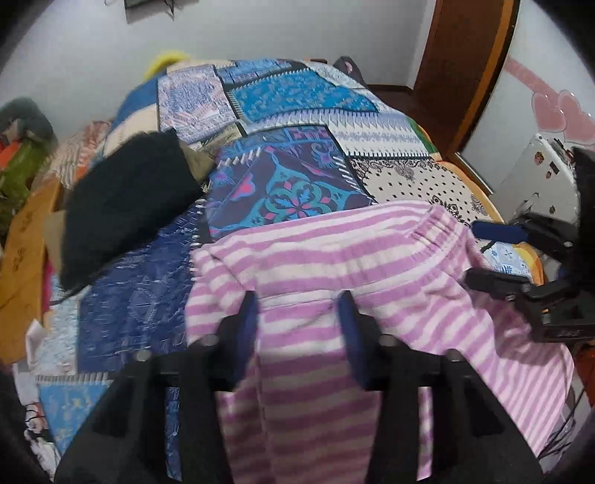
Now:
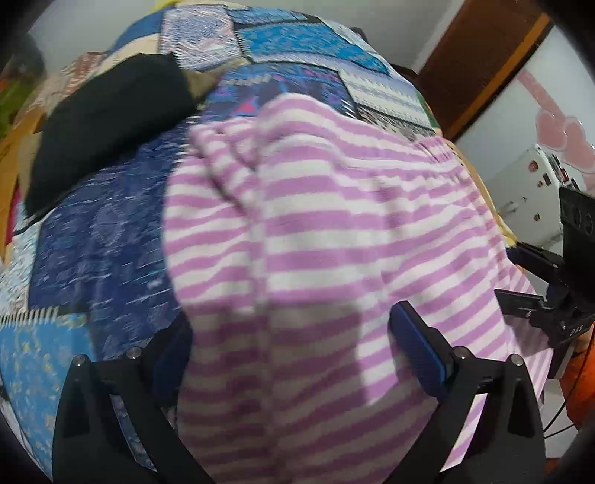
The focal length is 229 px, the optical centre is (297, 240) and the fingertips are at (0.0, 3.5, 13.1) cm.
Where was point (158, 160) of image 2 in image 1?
[176, 245]
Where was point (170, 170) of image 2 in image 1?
[189, 256]
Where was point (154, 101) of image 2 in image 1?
[163, 189]
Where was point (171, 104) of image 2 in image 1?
[178, 188]
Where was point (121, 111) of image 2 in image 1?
[136, 199]
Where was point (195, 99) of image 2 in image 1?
[199, 181]
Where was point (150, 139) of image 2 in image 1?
[166, 223]
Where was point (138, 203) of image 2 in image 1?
[165, 286]
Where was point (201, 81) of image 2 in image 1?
[202, 164]
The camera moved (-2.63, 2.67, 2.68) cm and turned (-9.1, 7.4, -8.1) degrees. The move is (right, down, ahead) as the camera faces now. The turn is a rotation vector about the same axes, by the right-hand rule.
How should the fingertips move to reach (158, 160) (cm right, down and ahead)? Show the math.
In image 1: (176, 245)
Lens distortion: too large to triangulate
Estimated depth ~ 18.1 cm
Right of the camera ~ -13.4 cm
Down from the camera ~ -7.7 cm
Offset = (right, down, depth) - fingertips = (-13.4, -7.7, 18.1) - (0.0, 3.5, 13.1) = (-13.4, -11.2, 5.0) cm
Would closing now pinch that exact spot? no
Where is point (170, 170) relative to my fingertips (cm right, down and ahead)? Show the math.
In image 1: (189, 256)
Lens distortion: too large to triangulate
Estimated depth ~ 17.5 cm
Right of the camera ~ -11.4 cm
Down from the camera ~ -6.2 cm
Offset = (right, down, depth) - fingertips = (-11.4, -6.2, 17.5) - (0.0, 3.5, 13.1) = (-11.4, -9.7, 4.4) cm
Would closing now pinch that exact spot? no
